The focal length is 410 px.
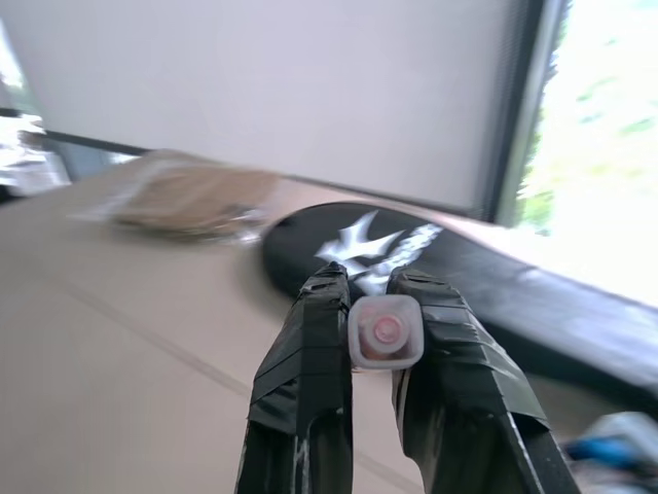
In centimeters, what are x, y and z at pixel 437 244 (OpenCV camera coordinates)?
(12.1, -0.3, 43.6)

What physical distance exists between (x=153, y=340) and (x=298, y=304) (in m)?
0.357

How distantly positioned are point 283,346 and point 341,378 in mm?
14

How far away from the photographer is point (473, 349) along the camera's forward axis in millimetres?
64

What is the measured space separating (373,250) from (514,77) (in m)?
0.355

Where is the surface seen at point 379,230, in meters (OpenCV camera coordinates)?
(0.063, -0.019, 0.461)

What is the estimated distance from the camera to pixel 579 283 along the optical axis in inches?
14.19

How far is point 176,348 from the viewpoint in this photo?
1.243ft

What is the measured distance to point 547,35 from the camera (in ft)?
1.798

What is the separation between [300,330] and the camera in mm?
69

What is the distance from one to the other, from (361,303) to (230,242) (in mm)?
474

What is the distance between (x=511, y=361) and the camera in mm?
66

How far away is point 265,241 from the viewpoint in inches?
18.23

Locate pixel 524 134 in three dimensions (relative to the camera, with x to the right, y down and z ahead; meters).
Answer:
(0.318, -0.179, 0.639)

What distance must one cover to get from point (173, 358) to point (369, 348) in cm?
34.6

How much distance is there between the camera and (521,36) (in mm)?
542

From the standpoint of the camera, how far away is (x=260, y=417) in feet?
0.189
